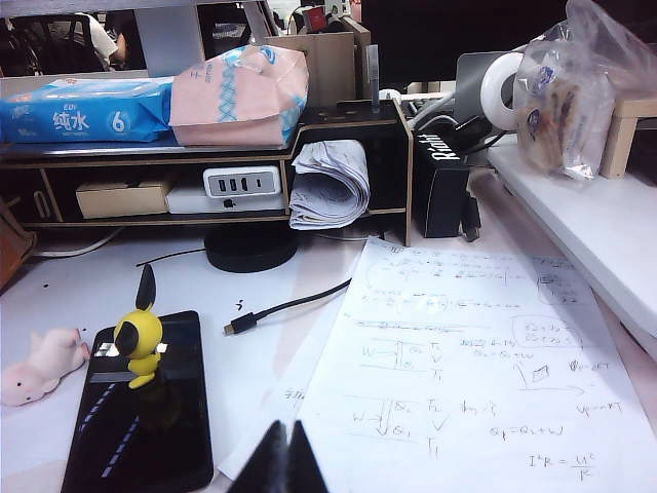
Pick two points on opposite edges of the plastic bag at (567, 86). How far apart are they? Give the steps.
Physical size ~ 12.1 cm
Endpoints: (524, 54), (611, 120)
Size in pixels = sqrt((611 - 524)**2 + (120 - 54)**2) = 109 px
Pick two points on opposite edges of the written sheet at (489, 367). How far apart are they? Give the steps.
Physical size ~ 20.9 cm
Endpoints: (317, 367), (616, 367)
Size in pixels = 616 - 317 = 299 px
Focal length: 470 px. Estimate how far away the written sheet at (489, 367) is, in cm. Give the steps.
Distance from the camera = focal length * physical size / size in pixels = 470 * 20.9 / 299 = 32.9 cm
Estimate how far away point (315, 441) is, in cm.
28.4
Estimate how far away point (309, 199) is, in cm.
46.1
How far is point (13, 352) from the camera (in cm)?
37.6
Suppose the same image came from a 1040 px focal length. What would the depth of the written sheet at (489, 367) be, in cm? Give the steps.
Distance from the camera = focal length * physical size / size in pixels = 1040 * 20.9 / 299 = 72.7 cm
